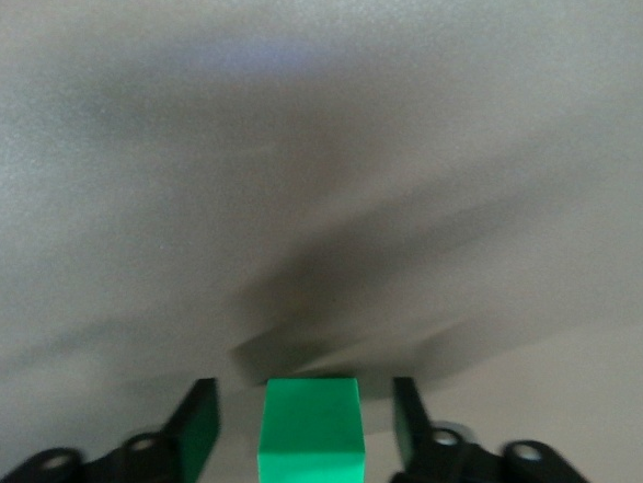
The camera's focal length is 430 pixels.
the point at (429,352) z distance from camera: 16.7 centimeters
the point at (164,336) camera depth: 16.2 centimeters
the green cube at pixel (311,429) to the point at (583,67) straight line: 14.7 centimeters
